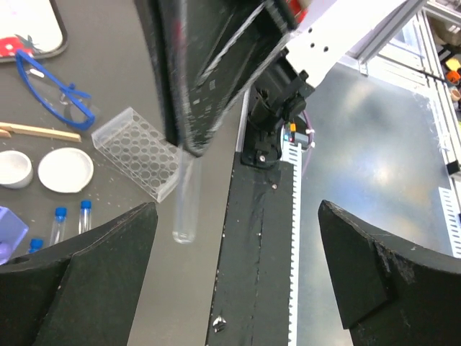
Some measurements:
If the photo were rotated 90 degrees clockwise, which would be further right: the tan stick located at [13, 127] or the blue cap located at [85, 205]? Format: JSON

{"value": "the tan stick"}

Which direction, left or right from the camera's perspective, does the blue cap located at [85, 205] travel if someone pushes it directly toward the tan stick located at [13, 127]? Format: JSON

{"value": "left"}

Scanning the image left to right, which of the blue cap located at [85, 205] or the tan stick located at [13, 127] would the arm reach last? Format: JSON

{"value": "the blue cap"}

Would a line sliding down from the top of the photo reach the tan stick located at [13, 127] before the blue cap located at [85, 205]? Format: JSON

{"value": "yes"}

